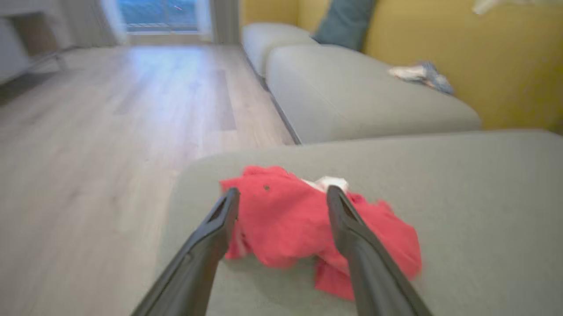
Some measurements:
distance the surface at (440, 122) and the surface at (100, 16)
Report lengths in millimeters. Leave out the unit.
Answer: 3596
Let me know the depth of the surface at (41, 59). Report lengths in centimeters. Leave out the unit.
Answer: 161.8
